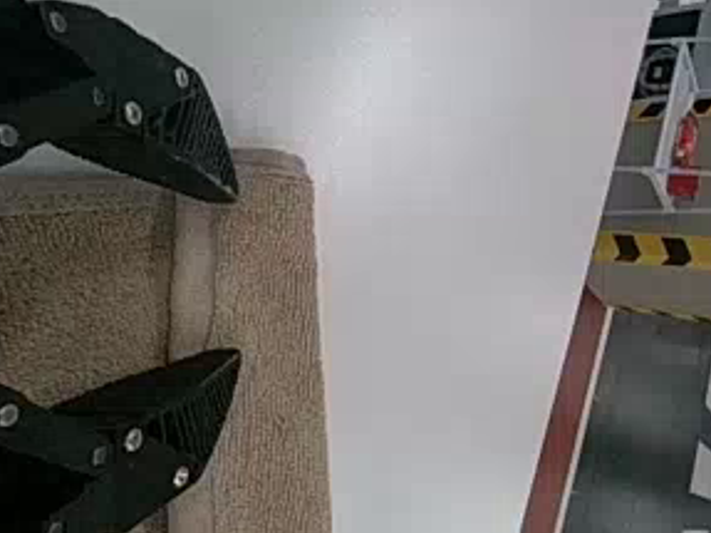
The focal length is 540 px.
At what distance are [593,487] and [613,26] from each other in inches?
124.53

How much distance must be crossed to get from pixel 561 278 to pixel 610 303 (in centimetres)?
254.1

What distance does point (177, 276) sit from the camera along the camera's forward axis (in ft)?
0.76

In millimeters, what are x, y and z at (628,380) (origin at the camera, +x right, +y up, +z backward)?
(1784, -749, -3306)

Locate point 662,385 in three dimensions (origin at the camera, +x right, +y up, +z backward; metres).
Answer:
(2.466, -0.959, -4.014)

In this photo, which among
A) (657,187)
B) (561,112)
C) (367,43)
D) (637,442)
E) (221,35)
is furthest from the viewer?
(637,442)

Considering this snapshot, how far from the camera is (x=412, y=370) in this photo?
1.082ft

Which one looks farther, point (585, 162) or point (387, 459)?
point (585, 162)

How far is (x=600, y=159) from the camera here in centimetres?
49.5

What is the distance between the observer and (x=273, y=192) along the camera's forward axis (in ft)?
0.79

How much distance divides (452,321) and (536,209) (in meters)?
0.13

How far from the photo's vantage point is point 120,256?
22.1 cm

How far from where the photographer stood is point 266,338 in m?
0.24

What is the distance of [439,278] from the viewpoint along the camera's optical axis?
0.34m

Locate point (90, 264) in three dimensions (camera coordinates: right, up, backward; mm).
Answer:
(-97, 1, -214)

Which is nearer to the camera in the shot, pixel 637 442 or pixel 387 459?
pixel 387 459

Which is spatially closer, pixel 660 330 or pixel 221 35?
pixel 221 35

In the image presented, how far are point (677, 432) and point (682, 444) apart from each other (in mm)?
396

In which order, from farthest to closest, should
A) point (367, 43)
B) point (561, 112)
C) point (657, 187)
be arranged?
point (657, 187), point (561, 112), point (367, 43)

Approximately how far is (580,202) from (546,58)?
135 mm

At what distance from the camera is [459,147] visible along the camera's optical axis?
0.35 m

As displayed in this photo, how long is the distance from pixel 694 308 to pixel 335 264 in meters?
2.56

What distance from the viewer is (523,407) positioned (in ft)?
1.41
